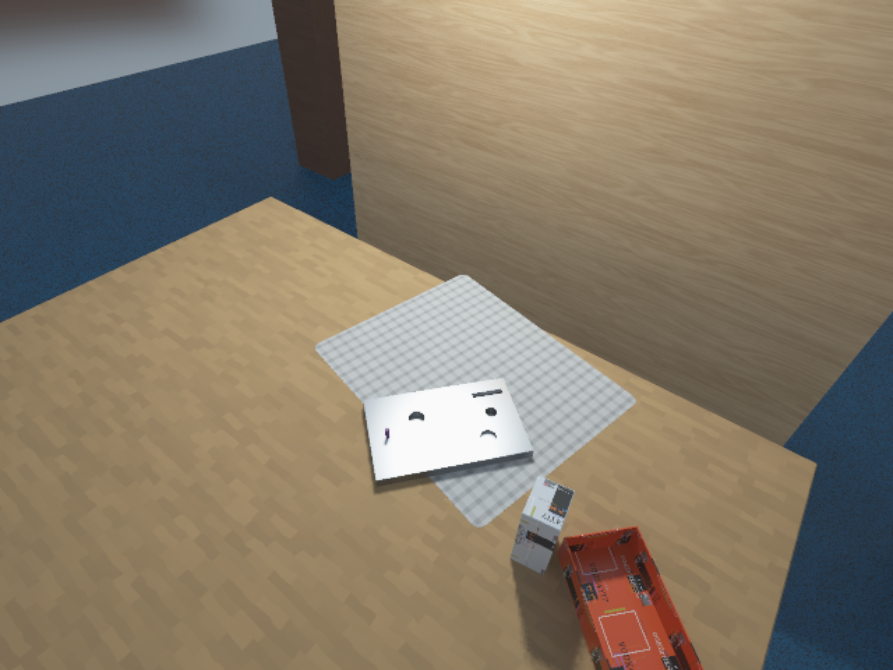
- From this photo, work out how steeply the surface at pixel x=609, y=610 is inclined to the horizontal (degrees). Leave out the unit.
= 0
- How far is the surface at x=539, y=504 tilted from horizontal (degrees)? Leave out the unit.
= 0
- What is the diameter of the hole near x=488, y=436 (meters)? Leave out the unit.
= 0.02
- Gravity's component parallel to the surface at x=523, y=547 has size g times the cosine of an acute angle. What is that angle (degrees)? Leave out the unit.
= 0
